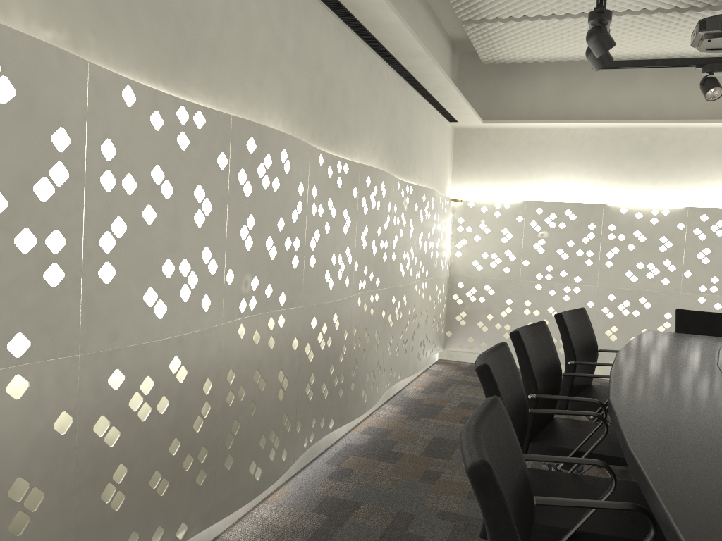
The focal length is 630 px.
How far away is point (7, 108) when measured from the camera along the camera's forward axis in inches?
46.2

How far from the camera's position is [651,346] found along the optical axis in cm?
269

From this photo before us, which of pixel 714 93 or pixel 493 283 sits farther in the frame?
pixel 493 283

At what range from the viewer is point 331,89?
9.19 feet

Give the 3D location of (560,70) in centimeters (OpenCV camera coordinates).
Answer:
(163, -163, 511)

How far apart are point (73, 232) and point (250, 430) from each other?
1069mm

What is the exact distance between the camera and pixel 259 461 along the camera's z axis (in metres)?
2.24

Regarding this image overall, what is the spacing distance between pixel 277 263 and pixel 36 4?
120cm

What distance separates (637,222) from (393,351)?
2324 millimetres

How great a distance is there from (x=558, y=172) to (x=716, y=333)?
2.14 m

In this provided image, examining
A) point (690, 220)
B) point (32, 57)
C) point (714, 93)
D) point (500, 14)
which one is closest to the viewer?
point (32, 57)

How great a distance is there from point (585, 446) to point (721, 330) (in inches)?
67.0

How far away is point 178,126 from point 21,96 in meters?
0.54

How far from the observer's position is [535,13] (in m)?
3.87

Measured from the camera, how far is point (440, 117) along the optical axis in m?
4.87

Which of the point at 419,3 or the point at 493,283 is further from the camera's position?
the point at 493,283

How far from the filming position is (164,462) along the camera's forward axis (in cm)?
174

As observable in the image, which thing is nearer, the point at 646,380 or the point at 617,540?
the point at 617,540

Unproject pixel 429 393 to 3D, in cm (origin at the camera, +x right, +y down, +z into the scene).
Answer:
(47, 84, 428)

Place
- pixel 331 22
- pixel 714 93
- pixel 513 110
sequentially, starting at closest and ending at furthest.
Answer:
pixel 331 22
pixel 714 93
pixel 513 110

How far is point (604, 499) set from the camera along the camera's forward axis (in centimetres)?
146

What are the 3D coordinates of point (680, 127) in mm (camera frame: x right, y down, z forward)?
(2446, -1098, 4784)

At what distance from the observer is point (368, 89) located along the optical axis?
3.27 meters
